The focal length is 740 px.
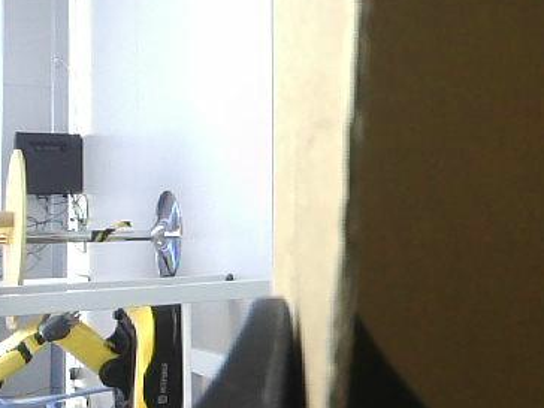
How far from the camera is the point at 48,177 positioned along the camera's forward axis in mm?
3646

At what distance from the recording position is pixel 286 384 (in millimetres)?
92

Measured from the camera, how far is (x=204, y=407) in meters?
0.086

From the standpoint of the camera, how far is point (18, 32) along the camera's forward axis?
3.873 meters

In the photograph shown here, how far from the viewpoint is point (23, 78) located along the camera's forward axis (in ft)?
12.727
